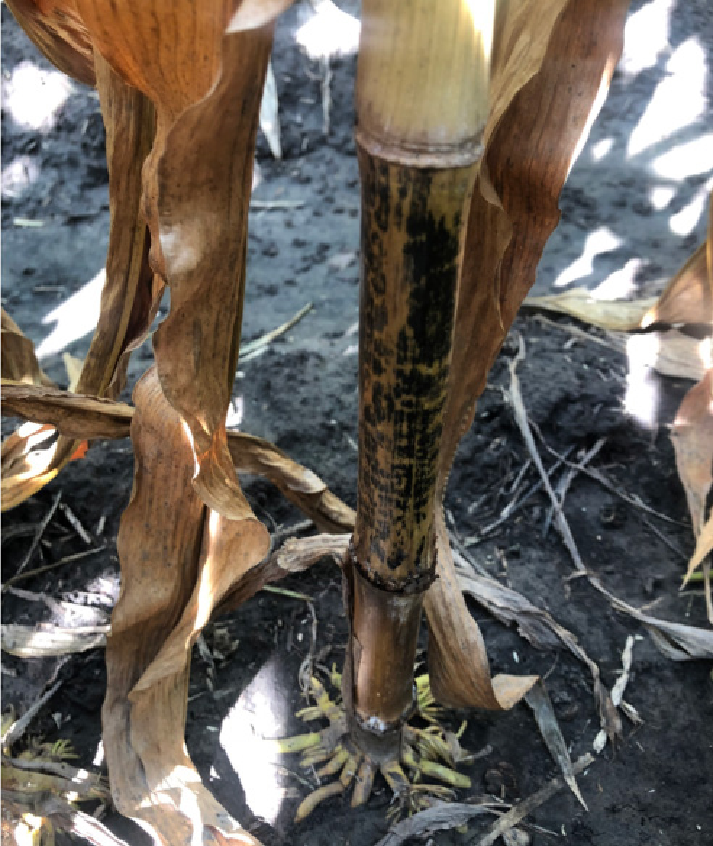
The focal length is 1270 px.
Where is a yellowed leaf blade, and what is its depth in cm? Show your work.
Location: (463, 646)
Opposite edges: (438, 517), (487, 709)
Size in pixels = √((487 − 438)² + (709 − 517)²) = 198 px
Real size ≈ 6.5 cm
Distance = focal length × real size ÷ size in pixels = 1270 × 6.5 ÷ 198 = 41.7 cm
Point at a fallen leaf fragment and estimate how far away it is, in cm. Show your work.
Location: (594, 309)
Opposite edges: (525, 299), (644, 315)
Size in pixels = √((644 − 525)² + (315 − 299)²) = 120 px
Real size ≈ 6.1 cm
Distance = focal length × real size ÷ size in pixels = 1270 × 6.1 ÷ 120 = 64.6 cm
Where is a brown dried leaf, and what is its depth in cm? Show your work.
Location: (536, 632)
Opposite edges: (460, 559), (620, 720)
Size in pixels = √((620 − 460)² + (720 − 559)²) = 227 px
Real size ≈ 8.8 cm
Distance = focal length × real size ÷ size in pixels = 1270 × 8.8 ÷ 227 = 49.2 cm
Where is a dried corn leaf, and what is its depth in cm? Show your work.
Location: (165, 626)
Opposite edges: (152, 370), (161, 839)
Size in pixels = √((161 − 152)² + (839 − 370)²) = 469 px
Real size ≈ 15.2 cm
Distance = focal length × real size ÷ size in pixels = 1270 × 15.2 ÷ 469 = 41.2 cm
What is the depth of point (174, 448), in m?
0.39
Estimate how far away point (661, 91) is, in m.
0.88
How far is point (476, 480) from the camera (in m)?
0.57
